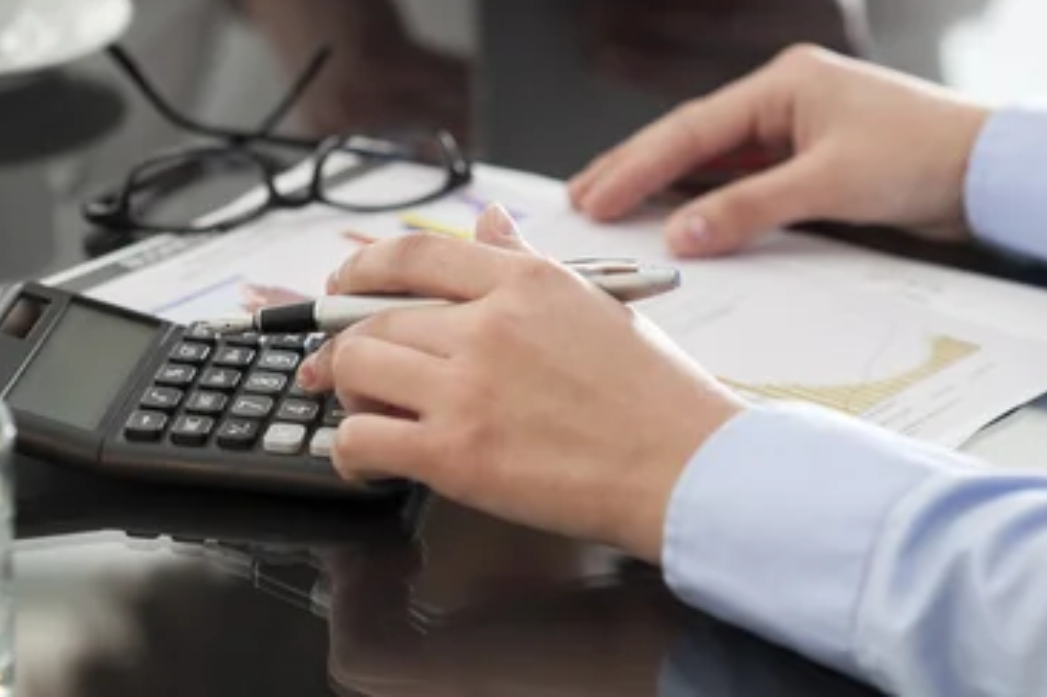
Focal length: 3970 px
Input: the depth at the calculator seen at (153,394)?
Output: Roughly 117.8 cm.
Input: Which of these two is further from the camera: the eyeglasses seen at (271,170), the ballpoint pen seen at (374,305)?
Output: The eyeglasses.
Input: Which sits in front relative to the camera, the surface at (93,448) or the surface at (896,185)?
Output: The surface at (93,448).
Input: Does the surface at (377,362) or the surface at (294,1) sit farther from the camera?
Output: The surface at (294,1).
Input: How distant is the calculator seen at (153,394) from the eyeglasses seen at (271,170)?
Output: Roughly 22.3 cm.
